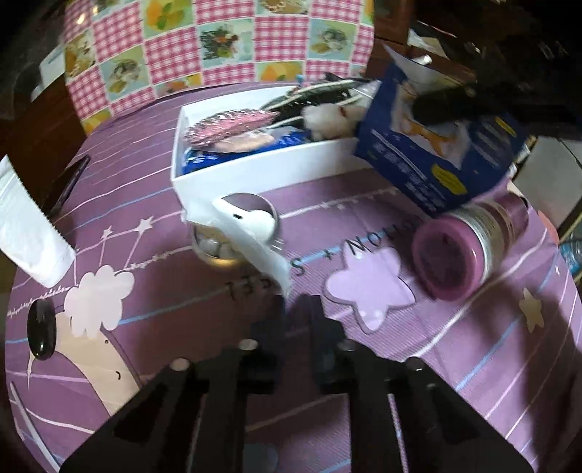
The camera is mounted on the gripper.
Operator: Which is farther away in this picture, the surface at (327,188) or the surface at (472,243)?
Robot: the surface at (327,188)
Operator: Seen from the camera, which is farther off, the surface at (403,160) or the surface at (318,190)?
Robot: the surface at (318,190)
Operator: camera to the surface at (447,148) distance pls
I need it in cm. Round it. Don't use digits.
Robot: ten centimetres
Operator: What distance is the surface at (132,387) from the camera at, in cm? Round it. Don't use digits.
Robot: nine centimetres
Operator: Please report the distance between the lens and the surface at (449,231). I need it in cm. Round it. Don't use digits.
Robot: ten centimetres
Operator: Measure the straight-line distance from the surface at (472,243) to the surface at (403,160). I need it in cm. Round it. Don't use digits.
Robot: eight centimetres
